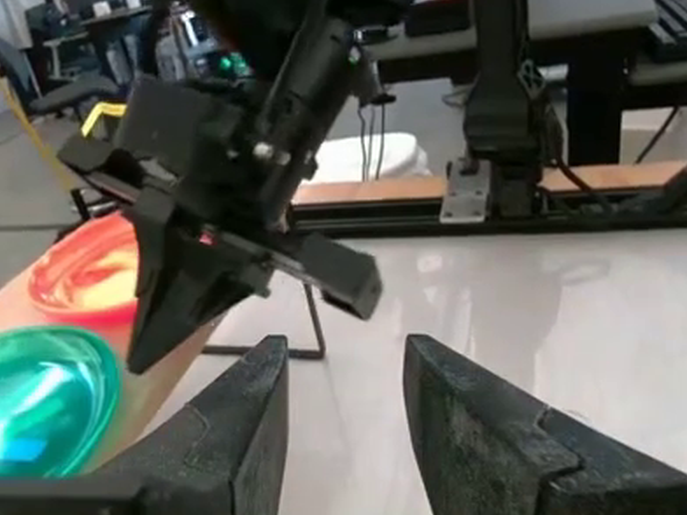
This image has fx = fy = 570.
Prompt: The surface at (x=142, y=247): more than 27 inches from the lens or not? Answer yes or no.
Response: no

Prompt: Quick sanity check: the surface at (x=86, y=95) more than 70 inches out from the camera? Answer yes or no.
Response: yes

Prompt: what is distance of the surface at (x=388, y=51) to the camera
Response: Close to 37.2 inches.

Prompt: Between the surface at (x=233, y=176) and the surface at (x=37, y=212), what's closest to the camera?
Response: Going with the surface at (x=233, y=176).

